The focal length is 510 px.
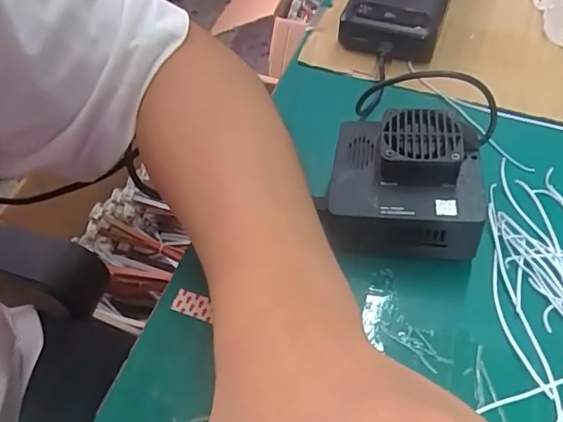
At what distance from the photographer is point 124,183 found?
44.61 inches

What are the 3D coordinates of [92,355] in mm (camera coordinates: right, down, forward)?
(-173, 133, 472)

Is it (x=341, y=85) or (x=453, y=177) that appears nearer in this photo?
(x=453, y=177)

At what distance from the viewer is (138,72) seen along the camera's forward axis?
28.0 cm

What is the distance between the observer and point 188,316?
255 mm

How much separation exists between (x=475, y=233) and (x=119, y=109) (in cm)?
20.0

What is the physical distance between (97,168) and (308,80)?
0.166 m

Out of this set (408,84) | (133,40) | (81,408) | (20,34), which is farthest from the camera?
(81,408)

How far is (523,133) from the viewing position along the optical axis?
33.7cm

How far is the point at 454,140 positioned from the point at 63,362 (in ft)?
1.287

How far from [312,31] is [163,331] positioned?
0.896 ft

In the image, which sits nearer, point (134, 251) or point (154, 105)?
point (154, 105)

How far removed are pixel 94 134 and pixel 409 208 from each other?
0.581ft

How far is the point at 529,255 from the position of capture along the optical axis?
0.885 ft

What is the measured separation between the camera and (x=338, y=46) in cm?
39.6

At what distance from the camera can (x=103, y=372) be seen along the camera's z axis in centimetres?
47.2

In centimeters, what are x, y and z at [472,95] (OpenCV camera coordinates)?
(12.7, -7.7, 34.2)

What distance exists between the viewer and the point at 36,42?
0.808 ft

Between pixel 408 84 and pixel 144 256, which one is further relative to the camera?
pixel 144 256

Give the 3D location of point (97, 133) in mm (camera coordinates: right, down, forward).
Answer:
(-103, -44, 288)

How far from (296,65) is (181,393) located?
10.04 inches

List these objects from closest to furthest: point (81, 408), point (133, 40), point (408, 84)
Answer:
1. point (133, 40)
2. point (408, 84)
3. point (81, 408)

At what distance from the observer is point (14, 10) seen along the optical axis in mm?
237
